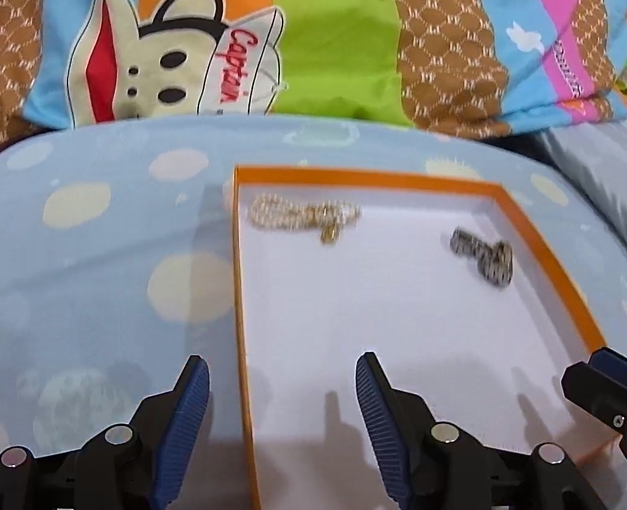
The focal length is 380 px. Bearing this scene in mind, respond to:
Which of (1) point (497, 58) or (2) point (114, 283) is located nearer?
(2) point (114, 283)

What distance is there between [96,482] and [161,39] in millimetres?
350

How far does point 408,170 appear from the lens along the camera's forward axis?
12.15 inches

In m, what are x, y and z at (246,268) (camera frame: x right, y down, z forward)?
(-0.037, 0.007, 0.202)

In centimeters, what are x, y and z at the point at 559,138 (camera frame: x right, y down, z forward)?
(31.8, -14.9, 38.8)

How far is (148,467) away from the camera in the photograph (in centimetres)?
6.4

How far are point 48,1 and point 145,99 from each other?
172mm

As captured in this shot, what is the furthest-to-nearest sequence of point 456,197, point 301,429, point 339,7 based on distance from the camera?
point 339,7
point 456,197
point 301,429

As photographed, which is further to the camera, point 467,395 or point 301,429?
point 467,395

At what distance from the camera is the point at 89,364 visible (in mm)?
147

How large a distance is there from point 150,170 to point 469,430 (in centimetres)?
26.2

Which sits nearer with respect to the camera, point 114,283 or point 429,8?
point 114,283

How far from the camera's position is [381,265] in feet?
0.726

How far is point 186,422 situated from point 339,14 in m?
0.386

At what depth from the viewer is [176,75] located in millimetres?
305

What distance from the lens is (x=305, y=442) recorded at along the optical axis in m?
0.143

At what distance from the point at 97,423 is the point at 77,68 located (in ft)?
1.035

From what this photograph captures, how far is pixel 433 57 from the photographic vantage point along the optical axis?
1.242 ft

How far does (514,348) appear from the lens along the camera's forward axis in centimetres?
19.4

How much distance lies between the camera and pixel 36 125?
0.279 meters

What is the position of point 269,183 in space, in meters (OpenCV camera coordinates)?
(-0.027, -0.045, 0.231)

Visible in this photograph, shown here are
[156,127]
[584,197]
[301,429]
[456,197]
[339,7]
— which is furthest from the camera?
[584,197]

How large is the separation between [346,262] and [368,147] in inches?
5.69
